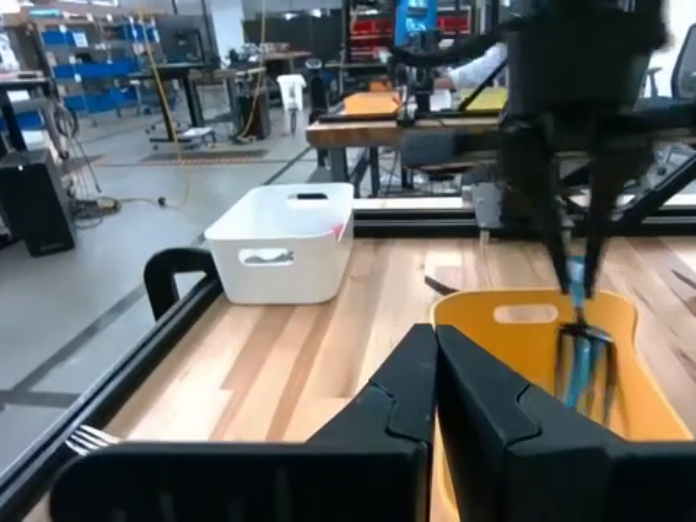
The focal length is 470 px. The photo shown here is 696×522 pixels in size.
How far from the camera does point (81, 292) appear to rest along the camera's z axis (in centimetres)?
266.5

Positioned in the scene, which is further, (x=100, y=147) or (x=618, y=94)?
(x=100, y=147)

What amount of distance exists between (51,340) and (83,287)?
1.787 feet

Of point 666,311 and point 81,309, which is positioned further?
point 81,309

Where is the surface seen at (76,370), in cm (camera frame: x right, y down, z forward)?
(-108.9, 44.3, 199.5)

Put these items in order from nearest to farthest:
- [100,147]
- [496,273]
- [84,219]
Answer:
1. [496,273]
2. [84,219]
3. [100,147]

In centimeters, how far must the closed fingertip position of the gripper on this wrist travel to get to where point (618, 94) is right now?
17.4

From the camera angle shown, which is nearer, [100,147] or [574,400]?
[574,400]

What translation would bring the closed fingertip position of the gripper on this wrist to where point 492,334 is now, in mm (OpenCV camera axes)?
(90, 36, 244)

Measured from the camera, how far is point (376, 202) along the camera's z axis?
79.9cm

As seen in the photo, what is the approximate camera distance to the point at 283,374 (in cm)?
40.9

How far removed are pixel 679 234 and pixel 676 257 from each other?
0.077m

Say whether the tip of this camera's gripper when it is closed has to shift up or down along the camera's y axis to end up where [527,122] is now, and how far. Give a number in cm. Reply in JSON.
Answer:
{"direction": "up", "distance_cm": 9.1}

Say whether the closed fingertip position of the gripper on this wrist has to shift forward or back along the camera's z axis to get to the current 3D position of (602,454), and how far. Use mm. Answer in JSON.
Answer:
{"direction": "back", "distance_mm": 71}

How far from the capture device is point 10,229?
3.229m

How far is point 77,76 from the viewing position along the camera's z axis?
5138 millimetres

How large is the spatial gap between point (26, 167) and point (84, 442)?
3.359 metres

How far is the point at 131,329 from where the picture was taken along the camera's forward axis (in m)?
2.255

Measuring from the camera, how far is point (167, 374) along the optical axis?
1.398ft

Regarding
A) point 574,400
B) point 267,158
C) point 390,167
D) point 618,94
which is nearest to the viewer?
point 618,94

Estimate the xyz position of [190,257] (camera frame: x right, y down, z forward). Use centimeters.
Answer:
(-18.0, -0.4, 56.3)

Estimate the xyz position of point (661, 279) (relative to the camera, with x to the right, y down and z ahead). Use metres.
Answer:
(0.350, 0.020, 0.489)

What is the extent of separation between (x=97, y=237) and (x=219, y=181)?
1.298 meters

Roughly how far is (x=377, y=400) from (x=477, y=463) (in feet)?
0.061

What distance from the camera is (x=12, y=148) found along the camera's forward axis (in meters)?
3.829

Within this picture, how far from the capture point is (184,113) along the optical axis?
590.4 centimetres

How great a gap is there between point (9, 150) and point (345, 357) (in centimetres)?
431.9
